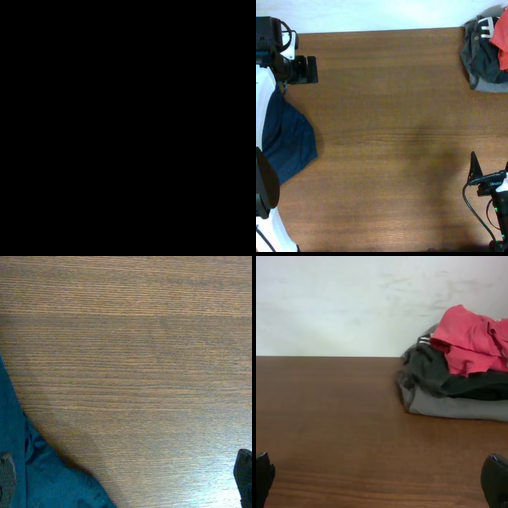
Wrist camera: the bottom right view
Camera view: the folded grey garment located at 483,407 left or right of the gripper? right
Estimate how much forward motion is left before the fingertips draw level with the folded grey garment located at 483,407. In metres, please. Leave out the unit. 0.25
